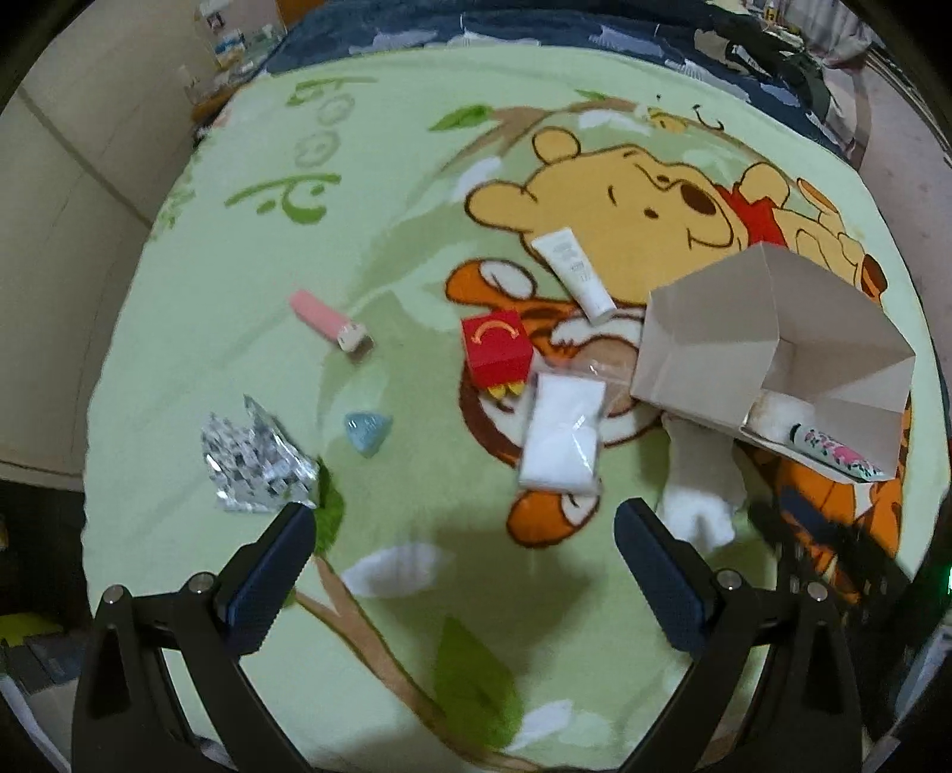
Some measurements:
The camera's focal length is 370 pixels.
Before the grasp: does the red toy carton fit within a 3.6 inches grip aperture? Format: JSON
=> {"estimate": true}
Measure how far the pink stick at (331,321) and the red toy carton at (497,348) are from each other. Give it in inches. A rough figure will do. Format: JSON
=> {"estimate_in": 6}
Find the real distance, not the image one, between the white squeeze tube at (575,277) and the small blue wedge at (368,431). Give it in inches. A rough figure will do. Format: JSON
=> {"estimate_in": 9}
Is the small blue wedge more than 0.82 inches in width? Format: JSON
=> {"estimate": true}
